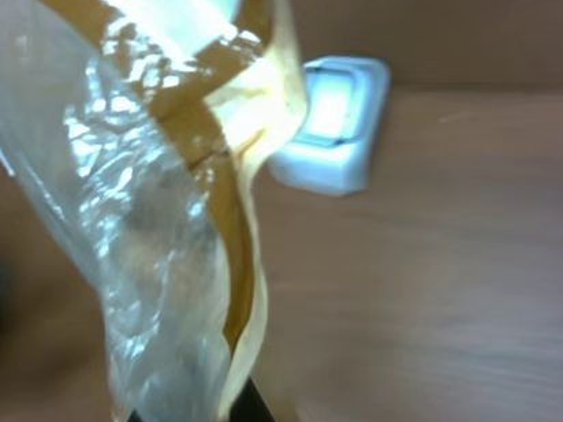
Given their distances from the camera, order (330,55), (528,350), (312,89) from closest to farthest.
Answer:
(528,350) < (312,89) < (330,55)

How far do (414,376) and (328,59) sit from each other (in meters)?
0.328

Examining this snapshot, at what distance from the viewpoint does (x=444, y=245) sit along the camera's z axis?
468mm

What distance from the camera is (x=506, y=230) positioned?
0.458 m

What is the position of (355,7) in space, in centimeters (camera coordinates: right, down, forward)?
(7.4, -20.8, 46.8)

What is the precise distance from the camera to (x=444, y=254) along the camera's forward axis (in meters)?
0.465

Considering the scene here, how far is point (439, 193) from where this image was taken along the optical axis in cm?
49.1

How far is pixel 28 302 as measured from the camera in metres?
0.598

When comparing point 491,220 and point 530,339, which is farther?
point 491,220

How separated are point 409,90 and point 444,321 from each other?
0.881ft

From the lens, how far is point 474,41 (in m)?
0.473

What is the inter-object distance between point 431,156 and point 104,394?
1.529 feet

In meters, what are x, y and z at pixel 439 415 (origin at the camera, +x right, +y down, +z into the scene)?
(0.136, 0.180, 0.410)

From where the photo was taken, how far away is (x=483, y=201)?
474mm

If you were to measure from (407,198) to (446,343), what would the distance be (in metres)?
0.151

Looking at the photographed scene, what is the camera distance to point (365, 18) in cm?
47.8

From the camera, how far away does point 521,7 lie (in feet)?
1.394

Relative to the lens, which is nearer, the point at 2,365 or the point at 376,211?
the point at 376,211

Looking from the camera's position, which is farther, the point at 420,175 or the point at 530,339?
the point at 420,175

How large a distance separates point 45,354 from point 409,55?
584 mm

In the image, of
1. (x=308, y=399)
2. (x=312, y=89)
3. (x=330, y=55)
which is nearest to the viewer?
(x=308, y=399)

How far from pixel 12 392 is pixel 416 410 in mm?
499

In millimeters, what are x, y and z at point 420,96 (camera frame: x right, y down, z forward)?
(157, -133, 542)
